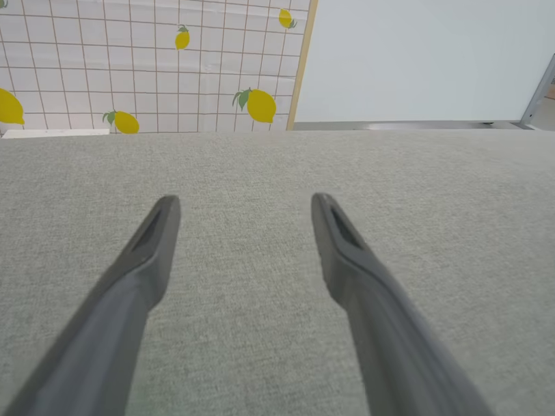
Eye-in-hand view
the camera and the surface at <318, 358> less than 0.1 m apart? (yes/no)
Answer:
No.
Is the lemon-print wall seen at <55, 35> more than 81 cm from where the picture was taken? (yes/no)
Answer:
No.
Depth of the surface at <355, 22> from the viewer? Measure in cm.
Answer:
93.3
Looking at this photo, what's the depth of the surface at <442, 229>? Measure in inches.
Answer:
9.1
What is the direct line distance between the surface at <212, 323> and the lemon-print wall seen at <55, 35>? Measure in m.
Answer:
0.707
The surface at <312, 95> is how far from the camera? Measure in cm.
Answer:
102.7
